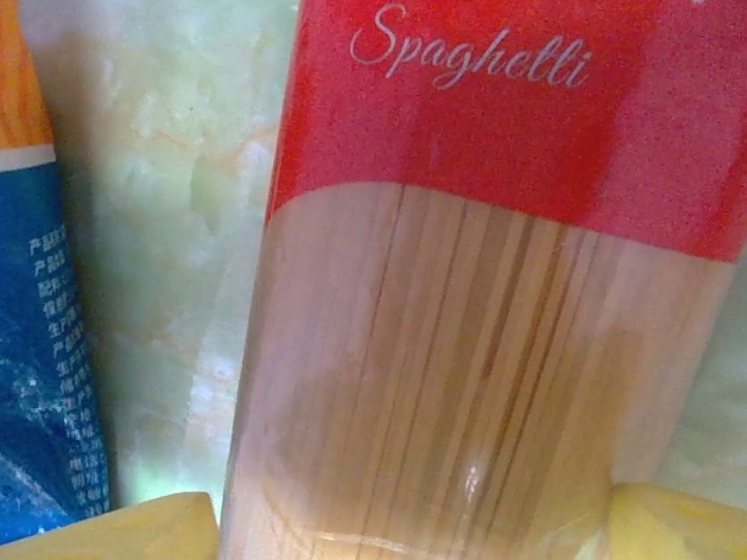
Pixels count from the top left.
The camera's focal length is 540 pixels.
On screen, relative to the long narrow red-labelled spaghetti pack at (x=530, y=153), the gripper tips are lower.
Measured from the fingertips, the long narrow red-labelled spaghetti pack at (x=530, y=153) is 6.2 cm away.
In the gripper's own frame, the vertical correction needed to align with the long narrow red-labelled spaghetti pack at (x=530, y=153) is 5.9 cm up.
